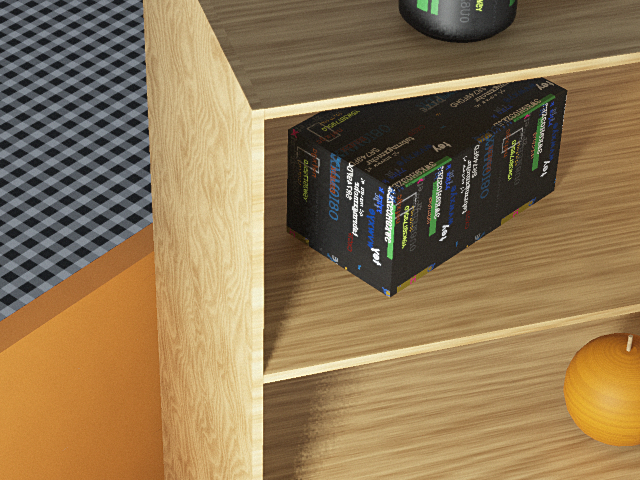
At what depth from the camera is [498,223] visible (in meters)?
0.916

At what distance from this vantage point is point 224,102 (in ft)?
2.562

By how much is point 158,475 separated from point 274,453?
0.623ft

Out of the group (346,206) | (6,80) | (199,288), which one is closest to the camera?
(346,206)

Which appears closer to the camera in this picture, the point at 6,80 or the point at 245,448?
the point at 245,448

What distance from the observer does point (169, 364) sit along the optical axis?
106.1cm

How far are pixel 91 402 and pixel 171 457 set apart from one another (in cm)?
7.8

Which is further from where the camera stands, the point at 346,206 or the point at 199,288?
the point at 199,288

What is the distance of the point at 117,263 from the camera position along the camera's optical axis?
104.1cm

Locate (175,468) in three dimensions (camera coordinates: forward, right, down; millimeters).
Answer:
(1108, -91, 144)

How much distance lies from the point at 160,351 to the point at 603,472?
28.3 centimetres

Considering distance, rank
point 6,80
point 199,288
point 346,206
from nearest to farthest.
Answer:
point 346,206 → point 199,288 → point 6,80

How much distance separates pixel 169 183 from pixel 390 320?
16.6 cm

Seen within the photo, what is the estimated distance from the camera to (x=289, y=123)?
0.990m

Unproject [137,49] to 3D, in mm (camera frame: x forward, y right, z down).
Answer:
(2926, -304, -317)

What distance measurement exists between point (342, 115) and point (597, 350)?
0.218m

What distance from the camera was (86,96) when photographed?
2812 millimetres

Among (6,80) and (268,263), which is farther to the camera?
(6,80)

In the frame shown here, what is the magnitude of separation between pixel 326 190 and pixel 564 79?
226mm

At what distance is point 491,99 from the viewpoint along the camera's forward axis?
0.894 meters

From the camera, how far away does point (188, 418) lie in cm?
102.5

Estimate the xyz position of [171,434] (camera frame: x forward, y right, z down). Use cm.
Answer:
(110.0, -9.3, 12.2)

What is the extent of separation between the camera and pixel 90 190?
2.614 meters
